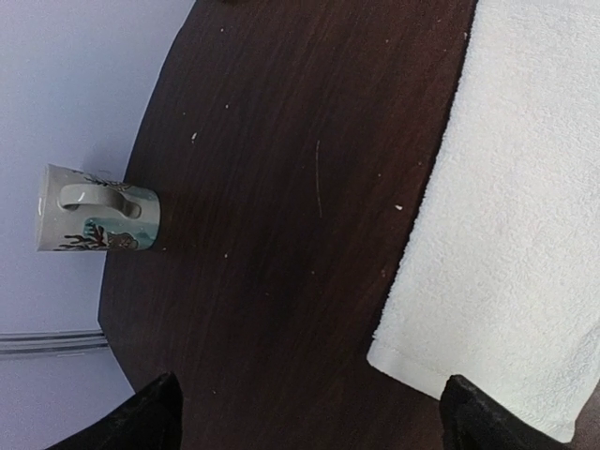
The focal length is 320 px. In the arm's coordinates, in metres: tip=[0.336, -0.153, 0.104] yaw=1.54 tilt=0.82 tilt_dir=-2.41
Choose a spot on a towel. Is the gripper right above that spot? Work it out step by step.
Towel: pixel (492, 304)
Spot straight below the gripper: (406, 346)
Offset right in the image ~ 0.048 m
Offset up in the image ~ 0.024 m
Image right, in the arm's axes = (cos(yaw), sin(yaw)) = (cos(1.54), sin(1.54)) = (0.031, 1.000)
Image up, in the arm's axes = (-sin(yaw), cos(yaw)) = (-1.000, 0.031)
Move = offset right * image right + offset up * image up = 0.048 * (0.031, 1.000) + 0.024 * (-1.000, 0.031) = (-0.023, 0.049) m
Goal = tip + move = (0.336, -0.153) + (-0.023, 0.049) = (0.313, -0.104) m
Distance to move = sqrt((-0.023)**2 + 0.049**2) = 0.054 m
Lined up (within 0.02 m)? 0.054 >= 0.02, so no
